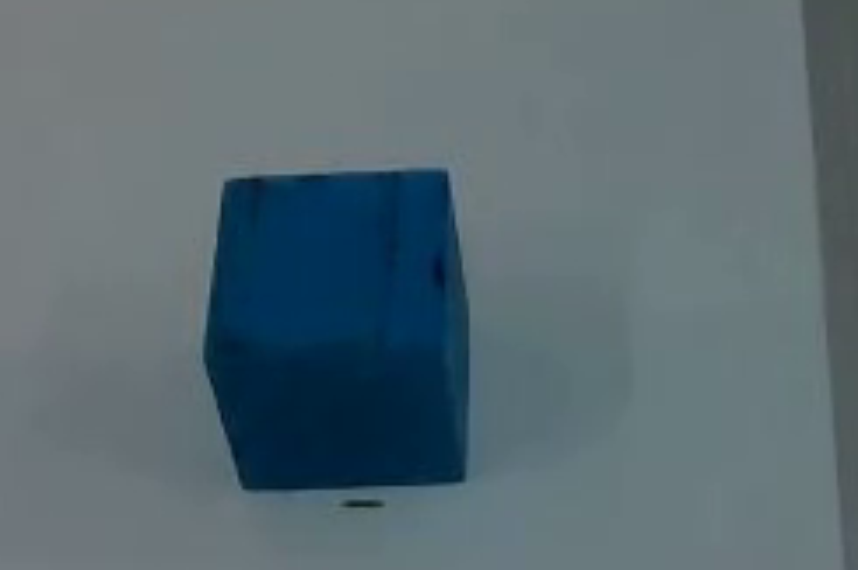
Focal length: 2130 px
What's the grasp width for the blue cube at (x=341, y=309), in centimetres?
5.1 centimetres
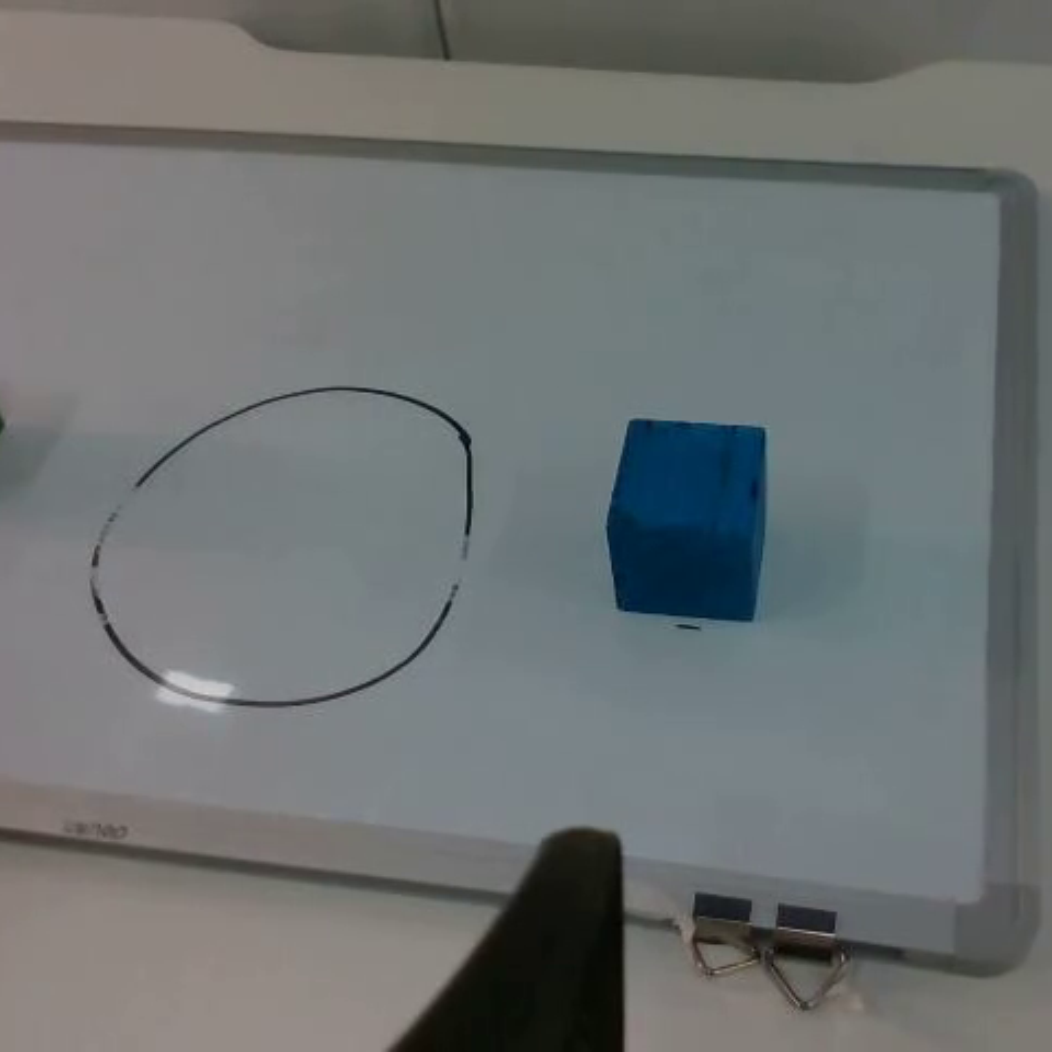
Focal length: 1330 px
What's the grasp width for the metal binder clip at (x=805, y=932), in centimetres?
2.3 centimetres
